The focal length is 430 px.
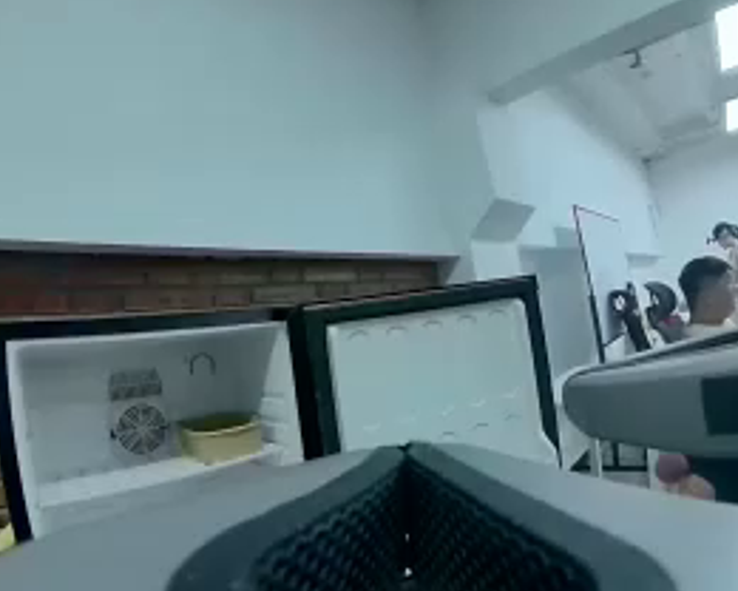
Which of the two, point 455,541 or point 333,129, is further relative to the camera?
point 333,129

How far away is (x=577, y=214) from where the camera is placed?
8.420 feet

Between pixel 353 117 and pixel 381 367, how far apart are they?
1.175 meters

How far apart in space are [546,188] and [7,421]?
8.732 ft

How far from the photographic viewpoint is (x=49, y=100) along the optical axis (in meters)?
0.825

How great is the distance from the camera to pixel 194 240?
1.080m

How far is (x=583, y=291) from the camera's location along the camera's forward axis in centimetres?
277.1

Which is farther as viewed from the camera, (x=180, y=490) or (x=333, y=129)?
(x=333, y=129)

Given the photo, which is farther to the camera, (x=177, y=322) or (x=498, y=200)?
(x=498, y=200)

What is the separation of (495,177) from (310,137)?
836mm

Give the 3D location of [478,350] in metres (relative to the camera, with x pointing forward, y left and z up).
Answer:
(0.721, -0.186, -0.097)

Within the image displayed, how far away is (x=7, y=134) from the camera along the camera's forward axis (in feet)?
2.486

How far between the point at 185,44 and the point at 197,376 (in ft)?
3.168

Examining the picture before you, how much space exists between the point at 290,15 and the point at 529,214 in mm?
1384

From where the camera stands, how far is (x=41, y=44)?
2.626ft

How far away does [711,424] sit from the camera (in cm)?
11.4

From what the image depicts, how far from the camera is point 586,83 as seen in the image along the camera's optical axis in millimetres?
3150

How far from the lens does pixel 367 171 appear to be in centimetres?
155.7

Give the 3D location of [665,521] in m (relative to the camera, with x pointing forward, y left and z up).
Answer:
(0.065, -0.053, -0.043)

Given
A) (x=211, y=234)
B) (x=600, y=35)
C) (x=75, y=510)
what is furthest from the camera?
(x=600, y=35)

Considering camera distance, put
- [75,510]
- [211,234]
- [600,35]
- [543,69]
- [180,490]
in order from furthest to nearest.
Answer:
1. [543,69]
2. [600,35]
3. [211,234]
4. [180,490]
5. [75,510]

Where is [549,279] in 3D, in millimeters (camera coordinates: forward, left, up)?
(2449, -1082, 80)

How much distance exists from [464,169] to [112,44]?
56.04 inches
